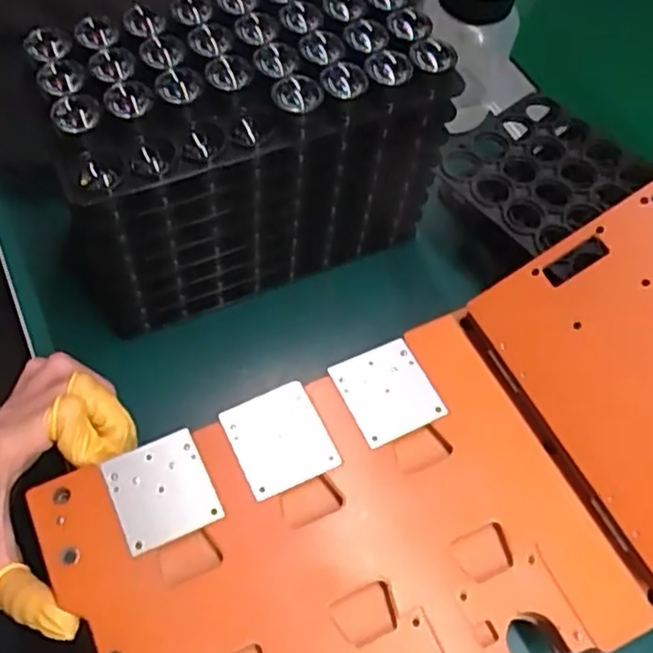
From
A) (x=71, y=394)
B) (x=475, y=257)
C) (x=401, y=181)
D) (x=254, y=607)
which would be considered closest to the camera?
(x=254, y=607)

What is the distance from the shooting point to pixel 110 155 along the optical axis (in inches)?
11.78

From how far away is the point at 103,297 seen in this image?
380 mm

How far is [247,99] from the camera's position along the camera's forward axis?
0.311m

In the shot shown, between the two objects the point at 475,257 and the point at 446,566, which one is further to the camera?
the point at 475,257

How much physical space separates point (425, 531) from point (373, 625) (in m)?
0.048

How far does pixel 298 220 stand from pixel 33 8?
268 millimetres

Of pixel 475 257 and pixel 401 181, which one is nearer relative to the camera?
pixel 401 181

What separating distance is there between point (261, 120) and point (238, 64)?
0.101 ft

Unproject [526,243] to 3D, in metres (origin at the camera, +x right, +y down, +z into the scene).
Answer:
(0.109, -0.045, 0.389)

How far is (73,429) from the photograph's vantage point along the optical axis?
1.078 feet

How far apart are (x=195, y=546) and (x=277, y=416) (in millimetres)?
73

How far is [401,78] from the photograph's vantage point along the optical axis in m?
0.325

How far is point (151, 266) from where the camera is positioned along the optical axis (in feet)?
1.183

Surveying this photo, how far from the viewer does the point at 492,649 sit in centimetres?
29.9

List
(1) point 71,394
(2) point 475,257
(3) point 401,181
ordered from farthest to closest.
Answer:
1. (2) point 475,257
2. (3) point 401,181
3. (1) point 71,394

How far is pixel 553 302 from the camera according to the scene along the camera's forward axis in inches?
13.60

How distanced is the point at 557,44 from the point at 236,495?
1031 millimetres

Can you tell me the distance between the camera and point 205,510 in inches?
12.47

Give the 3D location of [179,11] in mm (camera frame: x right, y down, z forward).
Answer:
(-71, -151, 332)

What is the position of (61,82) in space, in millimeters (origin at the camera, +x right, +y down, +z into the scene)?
(-118, -109, 306)

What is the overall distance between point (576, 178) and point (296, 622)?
288 mm

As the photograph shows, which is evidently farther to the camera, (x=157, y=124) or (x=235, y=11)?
(x=235, y=11)
